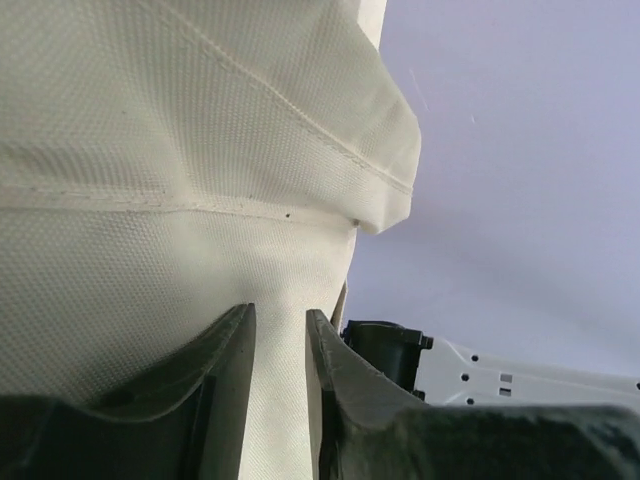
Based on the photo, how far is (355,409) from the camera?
2.63 inches

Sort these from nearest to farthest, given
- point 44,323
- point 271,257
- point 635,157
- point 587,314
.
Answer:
point 44,323 < point 271,257 < point 635,157 < point 587,314

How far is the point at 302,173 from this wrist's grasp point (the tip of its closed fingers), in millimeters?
48

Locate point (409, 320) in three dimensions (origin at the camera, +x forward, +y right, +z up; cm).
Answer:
(71.9, 14.6, -13.3)

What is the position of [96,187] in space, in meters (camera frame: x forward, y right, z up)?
(0.074, -0.040, 0.009)

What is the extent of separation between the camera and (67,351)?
0.07 metres

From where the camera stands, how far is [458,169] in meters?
0.61

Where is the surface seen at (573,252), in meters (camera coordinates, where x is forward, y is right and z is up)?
(0.603, 0.346, -0.017)

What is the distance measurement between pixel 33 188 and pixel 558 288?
684 mm

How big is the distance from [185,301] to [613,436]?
3.56 inches

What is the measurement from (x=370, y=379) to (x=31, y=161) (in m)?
0.07

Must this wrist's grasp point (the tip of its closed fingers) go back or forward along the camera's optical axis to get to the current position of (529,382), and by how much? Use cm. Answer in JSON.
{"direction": "forward", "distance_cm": 18.1}

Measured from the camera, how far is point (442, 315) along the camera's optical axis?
698 millimetres

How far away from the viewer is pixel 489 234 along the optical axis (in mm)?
631

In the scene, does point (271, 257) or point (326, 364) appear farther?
point (271, 257)

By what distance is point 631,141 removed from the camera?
53.8 cm

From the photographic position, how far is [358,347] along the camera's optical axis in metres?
0.39

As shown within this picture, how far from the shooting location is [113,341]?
3.33 inches

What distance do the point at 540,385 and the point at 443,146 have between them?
0.37 meters

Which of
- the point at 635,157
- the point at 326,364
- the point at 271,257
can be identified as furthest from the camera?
the point at 635,157

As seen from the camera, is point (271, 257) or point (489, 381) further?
point (489, 381)

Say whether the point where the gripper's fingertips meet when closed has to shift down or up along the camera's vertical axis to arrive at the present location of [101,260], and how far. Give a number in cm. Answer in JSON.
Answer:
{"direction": "up", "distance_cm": 2.1}

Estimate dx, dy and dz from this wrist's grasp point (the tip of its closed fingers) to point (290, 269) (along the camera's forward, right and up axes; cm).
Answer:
(0.6, 0.4, 1.5)

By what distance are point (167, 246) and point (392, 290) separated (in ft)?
2.09

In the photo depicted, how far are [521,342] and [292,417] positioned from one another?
600 millimetres

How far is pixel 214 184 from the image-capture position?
0.11 m

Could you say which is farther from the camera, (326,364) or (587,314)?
(587,314)
